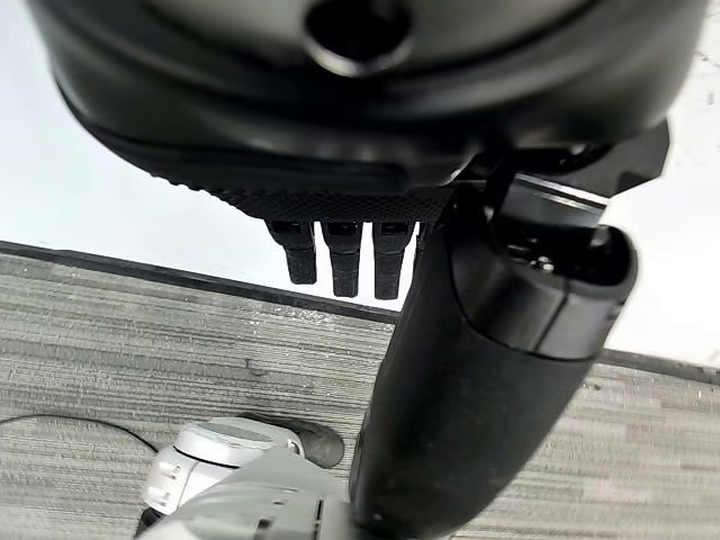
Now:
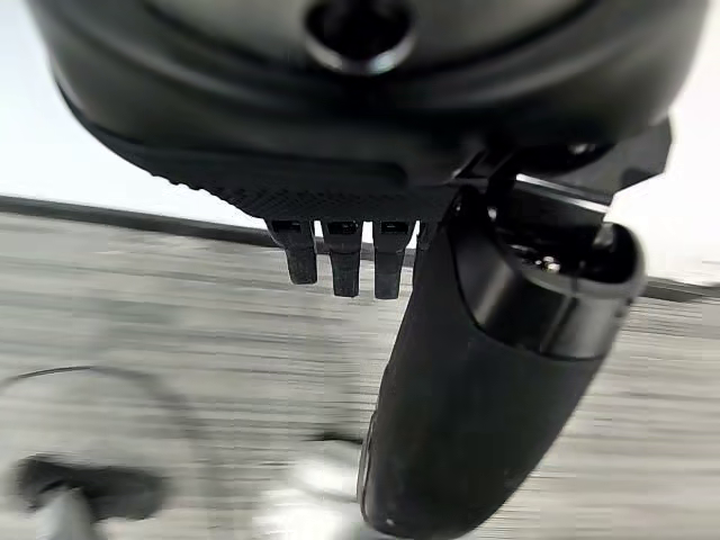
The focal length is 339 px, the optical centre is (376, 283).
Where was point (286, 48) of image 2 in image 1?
on the gripper
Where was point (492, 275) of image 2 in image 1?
on the gripper
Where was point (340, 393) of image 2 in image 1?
hidden
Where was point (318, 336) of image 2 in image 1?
hidden
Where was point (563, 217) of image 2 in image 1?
on the gripper
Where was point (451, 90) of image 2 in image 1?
on the gripper
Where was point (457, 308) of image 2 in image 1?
on the gripper
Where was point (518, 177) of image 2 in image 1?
on the gripper
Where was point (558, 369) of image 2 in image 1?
on the gripper
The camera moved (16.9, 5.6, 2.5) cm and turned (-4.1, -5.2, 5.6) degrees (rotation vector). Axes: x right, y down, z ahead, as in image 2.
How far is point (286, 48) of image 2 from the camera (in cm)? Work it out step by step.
Match in image 1: it moves with the camera, so can't triangulate
Depth by eye ≈ 5.1 cm
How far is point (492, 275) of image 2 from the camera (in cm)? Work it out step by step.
Match in image 1: it moves with the camera, so can't triangulate
Depth by eye ≈ 5.8 cm
